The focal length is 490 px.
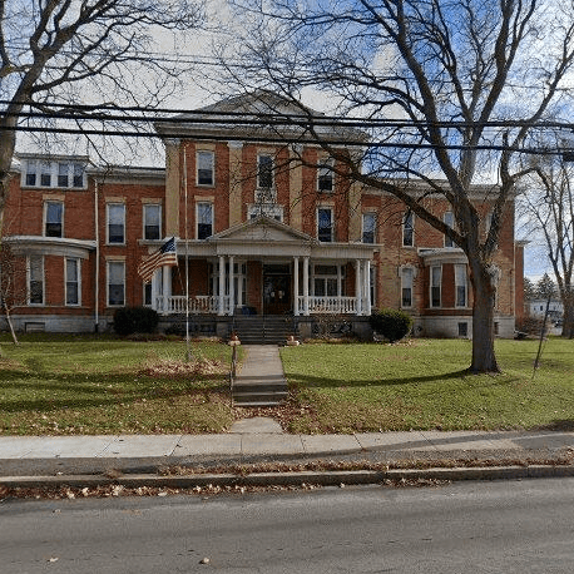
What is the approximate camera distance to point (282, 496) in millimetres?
5820

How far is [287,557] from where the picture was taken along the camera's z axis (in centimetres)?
422

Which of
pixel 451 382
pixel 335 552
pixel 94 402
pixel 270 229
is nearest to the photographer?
pixel 335 552

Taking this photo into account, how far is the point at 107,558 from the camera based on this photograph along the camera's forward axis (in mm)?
4234

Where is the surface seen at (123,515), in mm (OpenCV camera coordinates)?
(-1767, 2488, 5266)

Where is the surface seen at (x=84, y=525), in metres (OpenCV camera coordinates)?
(-2.06, 2.45, 4.98)

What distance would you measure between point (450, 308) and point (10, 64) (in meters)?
24.0

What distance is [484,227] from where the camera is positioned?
27548 millimetres

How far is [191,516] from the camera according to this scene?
520 centimetres

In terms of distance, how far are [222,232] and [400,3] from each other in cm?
1402

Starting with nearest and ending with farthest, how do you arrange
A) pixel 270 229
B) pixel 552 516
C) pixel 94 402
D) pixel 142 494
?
1. pixel 552 516
2. pixel 142 494
3. pixel 94 402
4. pixel 270 229

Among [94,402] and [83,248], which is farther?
[83,248]

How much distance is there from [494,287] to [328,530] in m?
10.9

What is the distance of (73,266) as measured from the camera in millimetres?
27378

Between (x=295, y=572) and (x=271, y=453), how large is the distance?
334 cm

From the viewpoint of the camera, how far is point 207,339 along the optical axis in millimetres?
22120

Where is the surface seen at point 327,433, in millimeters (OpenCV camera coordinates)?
(735, 2612, 8496)

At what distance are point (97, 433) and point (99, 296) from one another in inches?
808

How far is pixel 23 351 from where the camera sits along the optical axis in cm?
1677

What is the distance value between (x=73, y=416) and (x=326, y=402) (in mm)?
4911

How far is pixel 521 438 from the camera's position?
26.8ft

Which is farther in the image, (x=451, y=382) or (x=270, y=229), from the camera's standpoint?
(x=270, y=229)

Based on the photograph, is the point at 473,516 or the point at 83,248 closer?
the point at 473,516
